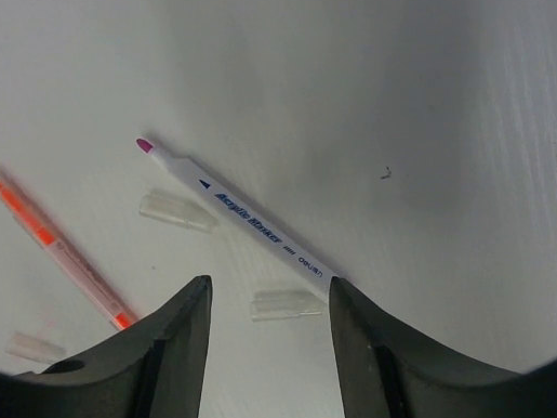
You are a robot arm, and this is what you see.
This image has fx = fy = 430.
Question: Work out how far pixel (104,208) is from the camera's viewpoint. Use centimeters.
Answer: 19.9

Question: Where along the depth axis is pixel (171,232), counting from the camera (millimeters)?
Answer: 197

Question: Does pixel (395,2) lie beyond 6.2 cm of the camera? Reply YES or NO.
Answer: YES

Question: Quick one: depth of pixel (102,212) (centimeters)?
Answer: 20.0

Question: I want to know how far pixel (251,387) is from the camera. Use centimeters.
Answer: 22.1

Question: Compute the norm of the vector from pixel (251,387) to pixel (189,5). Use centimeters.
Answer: 18.2

